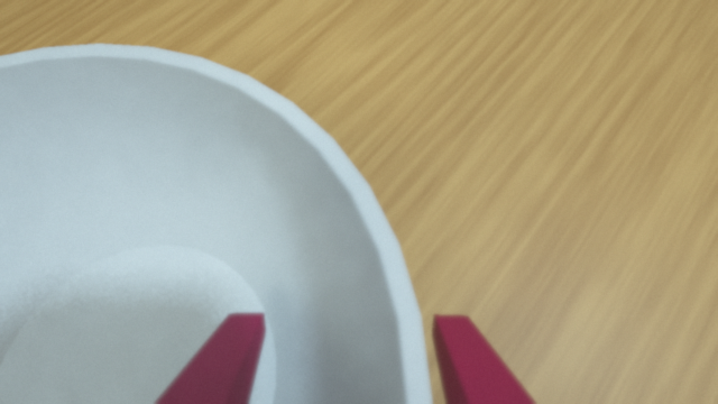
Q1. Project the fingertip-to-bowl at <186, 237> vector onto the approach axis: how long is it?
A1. 24 mm

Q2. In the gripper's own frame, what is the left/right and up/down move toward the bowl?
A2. left: 40 mm, up: 6 mm

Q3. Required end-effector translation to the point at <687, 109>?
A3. right: 100 mm, up: 32 mm, forward: 55 mm

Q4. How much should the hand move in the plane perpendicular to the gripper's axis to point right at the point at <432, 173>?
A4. right: 23 mm, up: 16 mm

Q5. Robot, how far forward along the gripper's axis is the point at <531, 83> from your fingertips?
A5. 64 mm

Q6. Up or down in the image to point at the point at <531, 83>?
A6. up

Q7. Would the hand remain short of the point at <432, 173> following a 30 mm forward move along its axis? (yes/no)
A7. yes

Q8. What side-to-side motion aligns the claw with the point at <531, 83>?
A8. right: 56 mm

